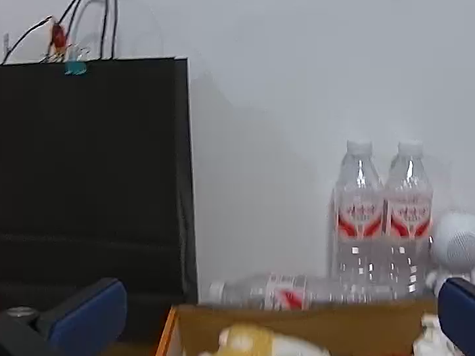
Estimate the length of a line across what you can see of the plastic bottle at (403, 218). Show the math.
Real span ≈ 5.9 cm
Opposite edges: (385, 218), (430, 218)
Span in pixels = 430 − 385 = 45 px
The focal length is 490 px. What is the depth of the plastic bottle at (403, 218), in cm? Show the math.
Distance = focal length × real span / span in pixels = 490 × 5.9 / 45 = 64.2 cm
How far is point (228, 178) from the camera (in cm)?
64.1
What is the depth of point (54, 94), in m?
0.504
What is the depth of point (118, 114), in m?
0.506
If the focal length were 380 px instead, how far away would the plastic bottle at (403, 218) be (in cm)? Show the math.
Distance = focal length × real span / span in pixels = 380 × 5.9 / 45 = 49.8 cm
